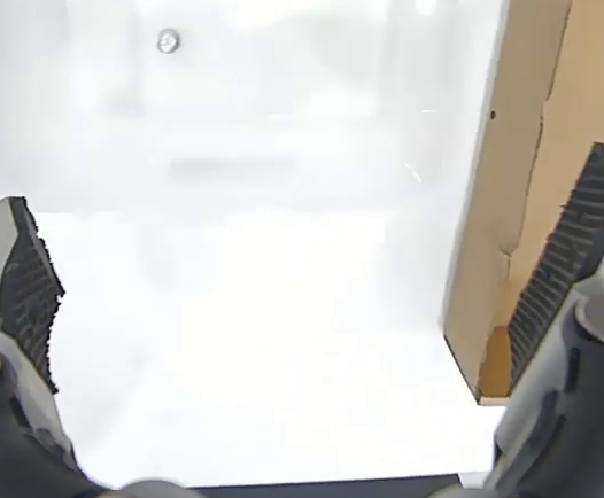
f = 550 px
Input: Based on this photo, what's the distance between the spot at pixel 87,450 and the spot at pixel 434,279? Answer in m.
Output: 0.28 metres.
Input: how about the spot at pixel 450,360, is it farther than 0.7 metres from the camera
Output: No.
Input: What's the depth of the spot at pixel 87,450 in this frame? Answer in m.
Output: 0.43 metres.
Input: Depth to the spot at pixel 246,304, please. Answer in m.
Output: 0.38 metres.
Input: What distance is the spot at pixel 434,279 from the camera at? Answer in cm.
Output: 38 centimetres.
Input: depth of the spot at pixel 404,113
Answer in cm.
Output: 32 centimetres.
